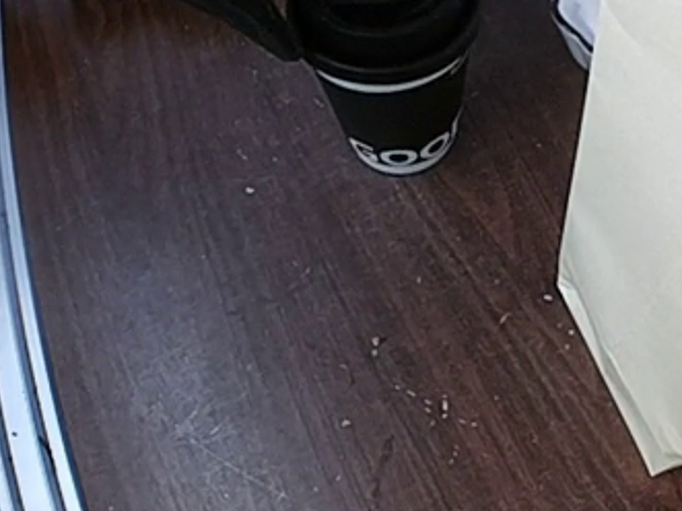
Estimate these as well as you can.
**Question:** Give the range difference of pixel x=347, y=165 relative to pixel x=474, y=13. Report lengths in millimetres.
**Answer:** Roughly 102 mm farther from the camera.

**Question:** Roughly how far is pixel x=250, y=235 from pixel x=192, y=174 in the actual scene, in millimetres?
**Answer:** Around 62 mm, point to point.

**Question:** Estimate depth: pixel x=250, y=235. Report lengths in millimetres.
**Answer:** Looks like 397 mm.

